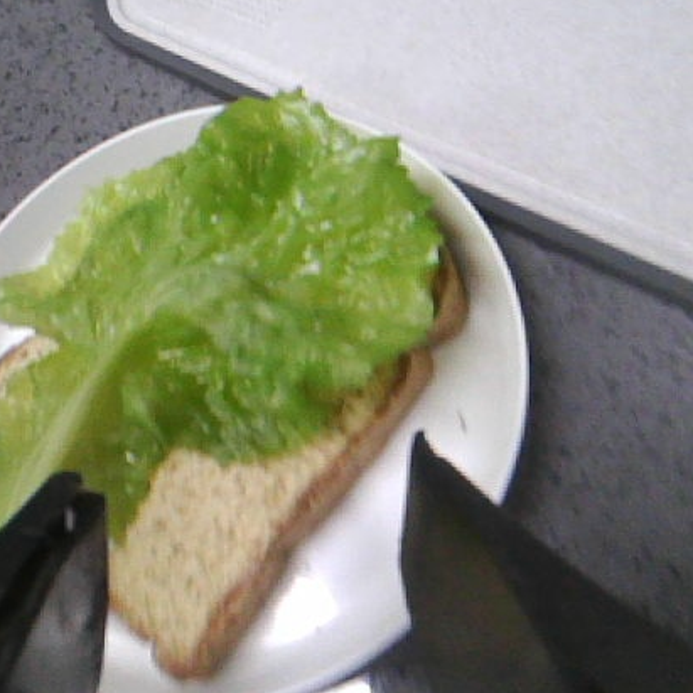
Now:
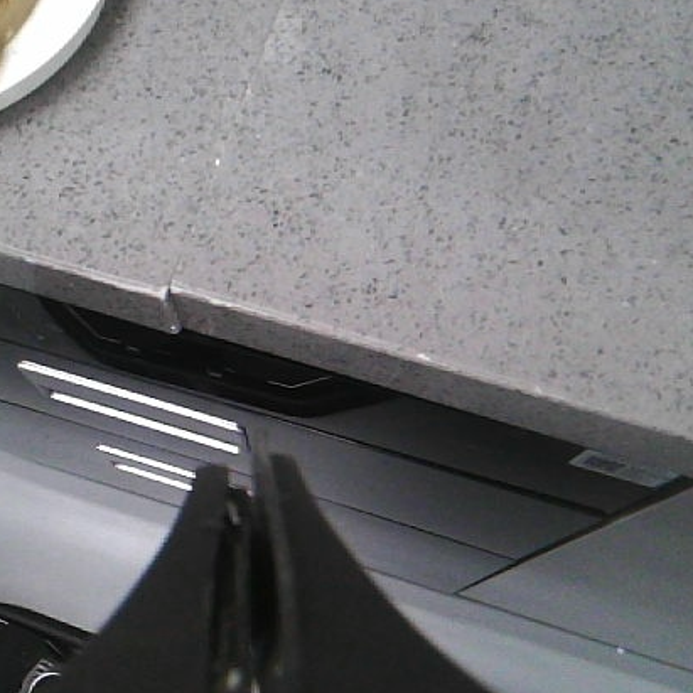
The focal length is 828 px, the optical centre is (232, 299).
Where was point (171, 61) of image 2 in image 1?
hidden
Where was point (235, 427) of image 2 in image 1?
out of view
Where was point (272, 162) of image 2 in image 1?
out of view
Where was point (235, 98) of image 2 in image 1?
out of view
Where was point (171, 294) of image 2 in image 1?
out of view
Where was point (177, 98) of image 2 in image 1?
out of view
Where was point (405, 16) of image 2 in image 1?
out of view
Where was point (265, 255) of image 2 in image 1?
out of view
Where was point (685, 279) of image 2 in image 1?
out of view
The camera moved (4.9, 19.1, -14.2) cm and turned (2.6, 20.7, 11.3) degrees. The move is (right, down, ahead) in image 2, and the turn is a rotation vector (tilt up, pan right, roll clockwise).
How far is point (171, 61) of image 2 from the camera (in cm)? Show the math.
In image 1: hidden, so can't triangulate
Depth by eye ≈ 35.0 cm
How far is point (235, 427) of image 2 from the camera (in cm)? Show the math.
In image 1: out of view, so can't triangulate
Depth by eye ≈ 54.0 cm
